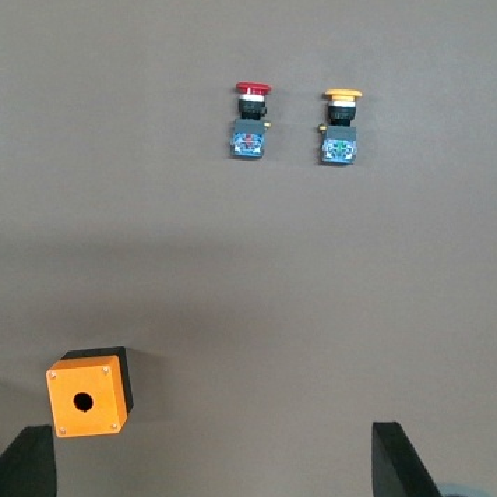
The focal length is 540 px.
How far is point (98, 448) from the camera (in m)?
0.66
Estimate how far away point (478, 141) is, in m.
0.59
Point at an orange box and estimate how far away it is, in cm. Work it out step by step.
Location: (88, 384)
Opposite edges: (85, 351), (94, 434)
Apparent size = sqrt((94 - 85)^2 + (434 - 351)^2) = 83 px
Physical size ≈ 9.3 cm
Depth = focal length * physical size / apparent size = 540 * 9.3 / 83 = 60.5 cm
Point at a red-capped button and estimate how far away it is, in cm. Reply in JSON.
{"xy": [247, 87], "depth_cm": 56.8}
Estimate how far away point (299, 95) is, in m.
0.59
